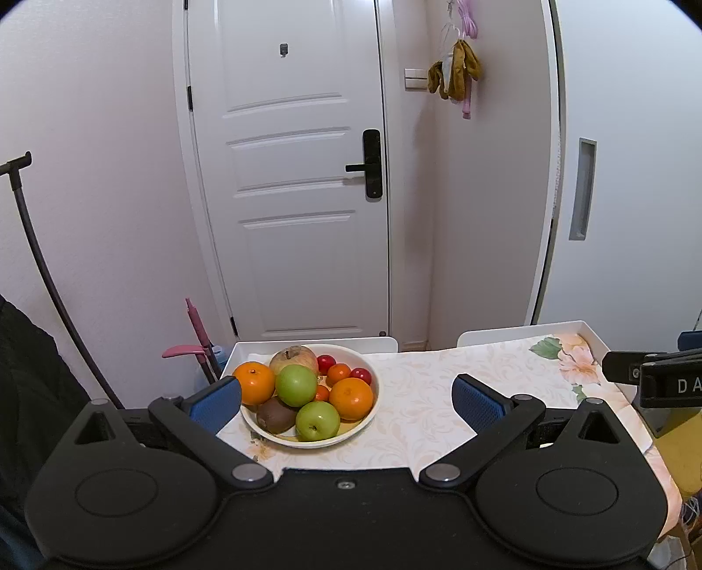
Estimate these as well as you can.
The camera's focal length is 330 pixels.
<question>Is the kiwi at (274,416) small enough across to fit a 0.9 inches opening? Write 1 for yes and 0 for no.</question>
<answer>0</answer>
<question>Does the kiwi at (274,416) or the fruit bowl at (349,357) sit farther from the camera?</question>
<answer>That would be the fruit bowl.</answer>
